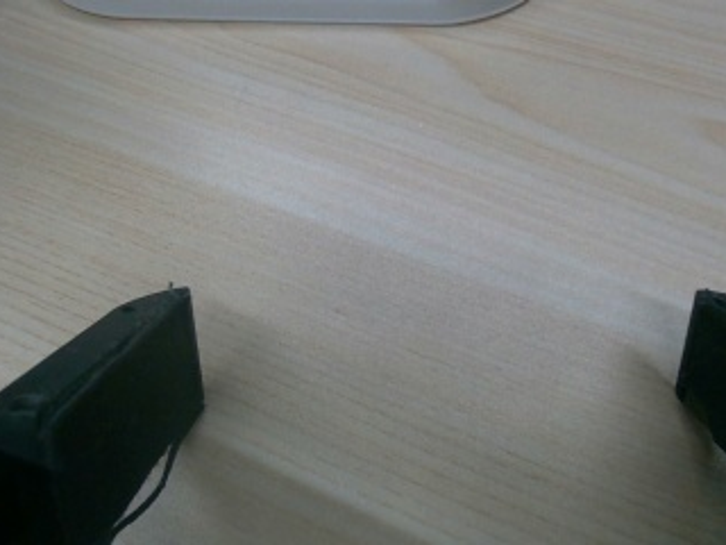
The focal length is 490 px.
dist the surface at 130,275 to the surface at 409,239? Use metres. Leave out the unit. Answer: 0.064
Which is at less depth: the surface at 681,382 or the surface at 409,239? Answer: surface at 681,382
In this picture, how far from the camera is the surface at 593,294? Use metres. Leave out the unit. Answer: 0.105
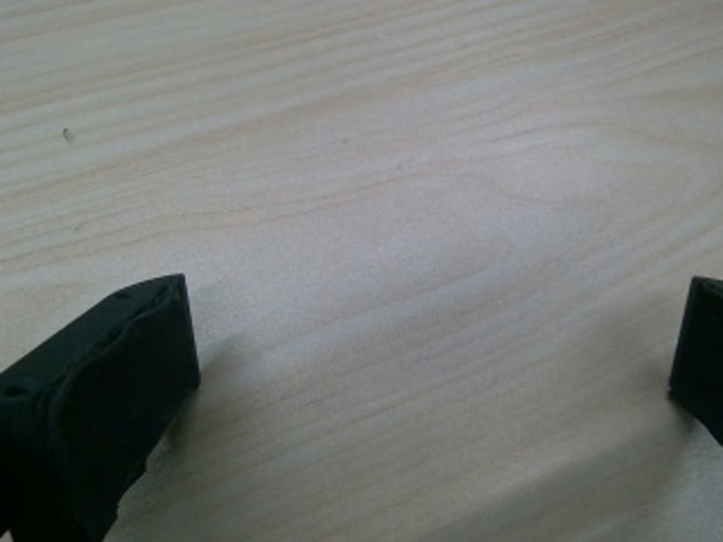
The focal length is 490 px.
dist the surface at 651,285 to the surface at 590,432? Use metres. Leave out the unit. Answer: 0.035
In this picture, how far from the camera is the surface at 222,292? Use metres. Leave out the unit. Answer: 0.107
